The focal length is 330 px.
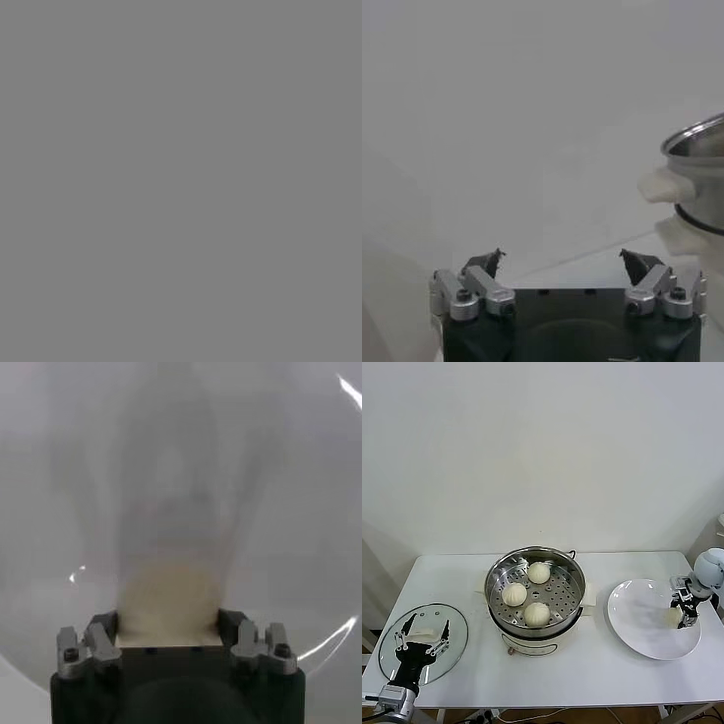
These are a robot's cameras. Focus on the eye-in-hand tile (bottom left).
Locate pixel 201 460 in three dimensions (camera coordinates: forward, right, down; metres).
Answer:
(0.244, 0.014, -0.061)

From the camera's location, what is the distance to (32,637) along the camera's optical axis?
236mm

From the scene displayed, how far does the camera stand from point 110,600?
0.243 metres

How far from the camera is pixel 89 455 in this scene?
0.229 metres

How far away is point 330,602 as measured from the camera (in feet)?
0.896

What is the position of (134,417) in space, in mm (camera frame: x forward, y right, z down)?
(231, -34, -89)

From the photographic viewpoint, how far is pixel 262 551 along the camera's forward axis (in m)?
0.259

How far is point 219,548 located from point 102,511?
0.302 ft

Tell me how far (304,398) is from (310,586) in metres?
0.144

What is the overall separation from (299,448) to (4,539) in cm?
22.7

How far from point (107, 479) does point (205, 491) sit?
73 millimetres

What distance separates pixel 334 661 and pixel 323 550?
0.097 meters

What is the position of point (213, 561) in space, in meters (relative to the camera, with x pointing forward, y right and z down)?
(0.254, 0.025, 0.014)

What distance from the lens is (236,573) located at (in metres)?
0.258

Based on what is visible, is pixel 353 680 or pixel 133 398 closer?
pixel 133 398

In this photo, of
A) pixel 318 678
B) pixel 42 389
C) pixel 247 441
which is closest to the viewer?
pixel 42 389

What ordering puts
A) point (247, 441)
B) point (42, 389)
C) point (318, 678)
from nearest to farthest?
point (42, 389), point (247, 441), point (318, 678)

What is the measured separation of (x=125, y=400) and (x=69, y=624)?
6.60 inches

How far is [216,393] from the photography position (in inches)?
9.38

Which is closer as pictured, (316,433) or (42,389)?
(42,389)

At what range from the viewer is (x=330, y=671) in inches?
11.11

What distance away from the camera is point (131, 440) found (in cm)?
23.3

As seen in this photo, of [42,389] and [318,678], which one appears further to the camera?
[318,678]
